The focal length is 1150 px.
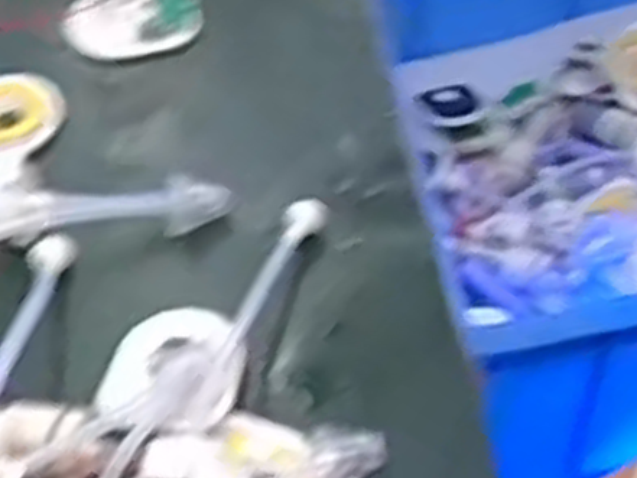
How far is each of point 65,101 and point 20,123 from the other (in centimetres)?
2.3

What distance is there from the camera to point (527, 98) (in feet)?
2.835

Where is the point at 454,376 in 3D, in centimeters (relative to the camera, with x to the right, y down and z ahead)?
(5.4, 5.5, 45.7)

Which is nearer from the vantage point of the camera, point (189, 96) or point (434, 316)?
point (434, 316)

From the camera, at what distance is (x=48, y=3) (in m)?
0.567

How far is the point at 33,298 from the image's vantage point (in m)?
0.466

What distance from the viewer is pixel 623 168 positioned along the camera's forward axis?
0.765m

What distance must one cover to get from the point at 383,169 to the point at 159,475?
18.4 cm

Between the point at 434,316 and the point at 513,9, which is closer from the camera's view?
the point at 434,316

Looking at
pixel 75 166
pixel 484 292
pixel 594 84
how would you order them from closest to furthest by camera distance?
1. pixel 75 166
2. pixel 484 292
3. pixel 594 84

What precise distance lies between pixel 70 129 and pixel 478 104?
0.413 m

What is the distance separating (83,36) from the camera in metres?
0.552

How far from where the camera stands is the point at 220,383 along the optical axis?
428 millimetres

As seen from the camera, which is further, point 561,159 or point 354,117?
point 561,159

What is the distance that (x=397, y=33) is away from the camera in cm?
91.0

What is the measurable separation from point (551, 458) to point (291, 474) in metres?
0.314

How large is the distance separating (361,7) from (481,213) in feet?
0.773

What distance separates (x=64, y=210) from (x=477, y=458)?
194 millimetres

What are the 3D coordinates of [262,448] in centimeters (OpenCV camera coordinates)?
(-2.1, 7.7, 42.2)

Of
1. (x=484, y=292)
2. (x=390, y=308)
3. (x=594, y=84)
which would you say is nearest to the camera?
(x=390, y=308)

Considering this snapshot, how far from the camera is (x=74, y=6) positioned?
560mm

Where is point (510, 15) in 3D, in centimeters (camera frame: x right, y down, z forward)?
(15.6, -18.1, 93.2)

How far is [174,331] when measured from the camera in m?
0.454
